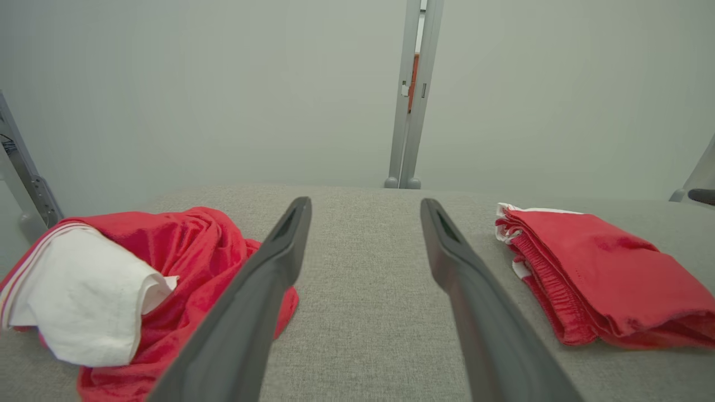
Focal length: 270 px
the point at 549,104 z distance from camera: 71 cm
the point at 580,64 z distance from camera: 67 cm
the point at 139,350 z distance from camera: 17 cm
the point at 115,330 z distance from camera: 16 cm
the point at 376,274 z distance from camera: 27 cm
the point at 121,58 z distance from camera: 61 cm
